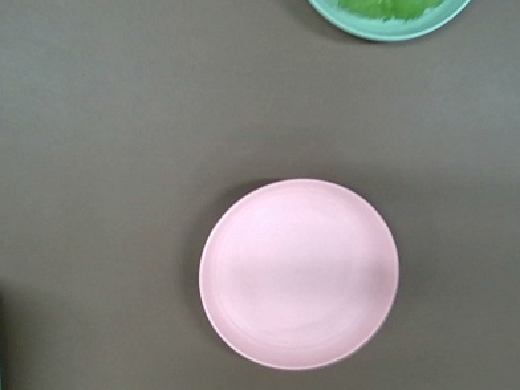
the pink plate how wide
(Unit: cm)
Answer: 20.0 cm
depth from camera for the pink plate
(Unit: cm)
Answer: 52.9 cm
